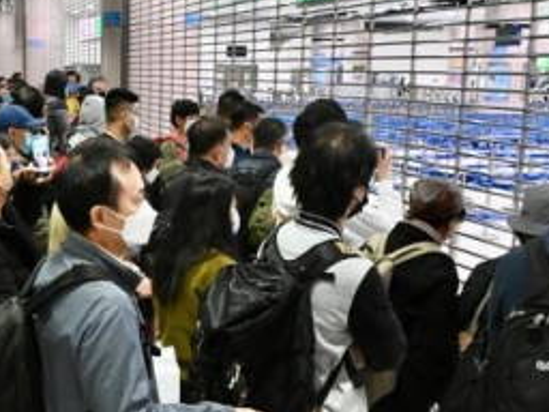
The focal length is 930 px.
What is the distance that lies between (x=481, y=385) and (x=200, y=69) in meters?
7.35

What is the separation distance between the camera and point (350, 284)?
2491 millimetres

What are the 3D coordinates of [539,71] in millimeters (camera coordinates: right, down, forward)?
(1177, -595, 4596)

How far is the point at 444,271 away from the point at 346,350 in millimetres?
639

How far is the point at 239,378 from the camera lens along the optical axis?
2.43 m

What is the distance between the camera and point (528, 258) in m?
2.40

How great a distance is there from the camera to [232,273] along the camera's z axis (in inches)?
98.6

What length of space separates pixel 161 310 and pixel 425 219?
3.06 ft

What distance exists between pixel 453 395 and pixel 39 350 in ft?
3.73

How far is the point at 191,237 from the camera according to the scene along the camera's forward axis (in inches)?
121

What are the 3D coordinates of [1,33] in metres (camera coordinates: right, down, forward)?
(-8.16, -5.19, 27.53)

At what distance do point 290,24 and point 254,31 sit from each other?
1.49 feet

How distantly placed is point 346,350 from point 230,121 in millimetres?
3046

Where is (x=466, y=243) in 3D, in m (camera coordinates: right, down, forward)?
(1.72, 0.36, 8.98)

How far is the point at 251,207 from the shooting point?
465 centimetres

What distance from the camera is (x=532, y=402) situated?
86.8 inches

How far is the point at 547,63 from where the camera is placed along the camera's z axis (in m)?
21.1

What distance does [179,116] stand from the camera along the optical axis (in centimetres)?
626
